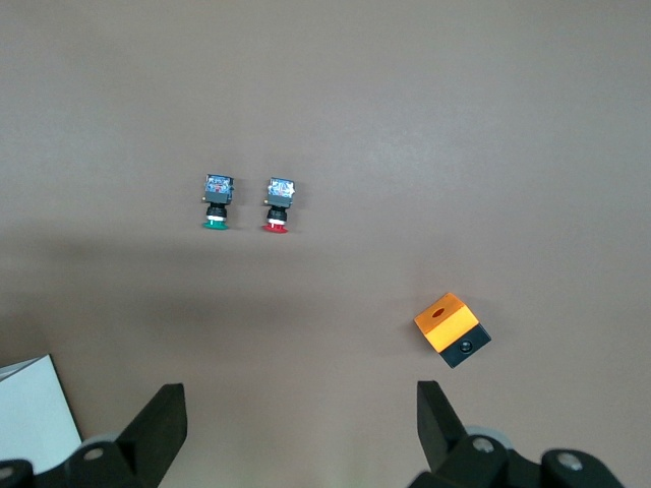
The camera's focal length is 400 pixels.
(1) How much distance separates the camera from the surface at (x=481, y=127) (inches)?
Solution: Its depth is about 23.0 inches.
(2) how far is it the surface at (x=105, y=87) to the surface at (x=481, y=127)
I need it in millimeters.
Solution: About 561 millimeters apart.
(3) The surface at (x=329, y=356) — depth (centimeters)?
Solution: 63.6 centimeters.
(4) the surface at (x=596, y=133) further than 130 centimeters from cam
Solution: No.
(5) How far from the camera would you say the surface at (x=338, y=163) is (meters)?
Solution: Close to 0.593 meters.
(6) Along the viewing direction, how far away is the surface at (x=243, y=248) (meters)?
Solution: Roughly 0.611 meters from the viewpoint.
